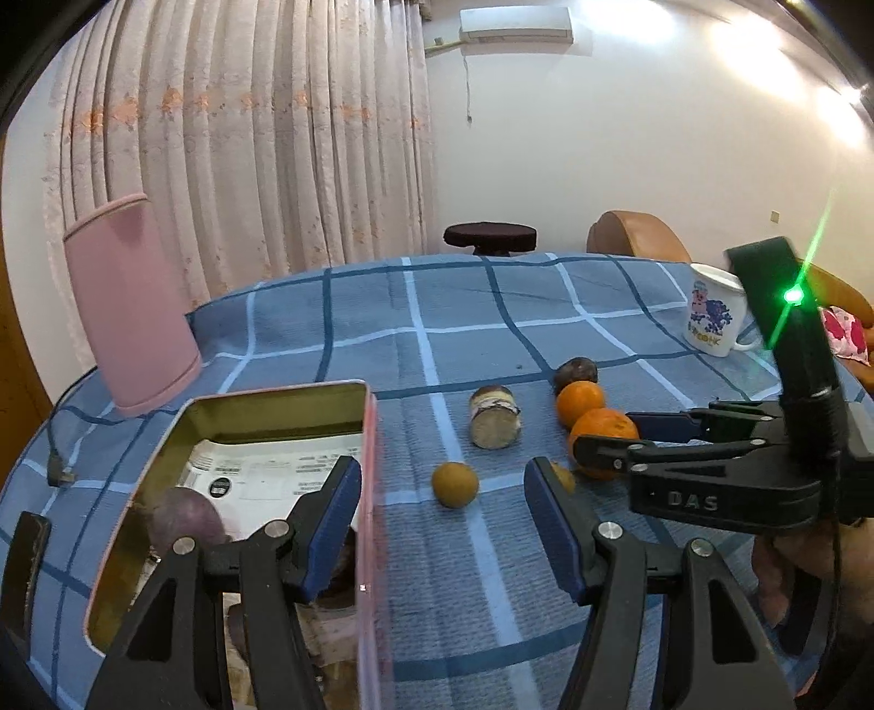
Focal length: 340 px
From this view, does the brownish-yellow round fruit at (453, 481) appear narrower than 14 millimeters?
No
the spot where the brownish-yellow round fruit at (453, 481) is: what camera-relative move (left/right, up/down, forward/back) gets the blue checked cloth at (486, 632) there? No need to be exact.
Left 14 millimeters, up 60 millimeters and forward 56 millimeters
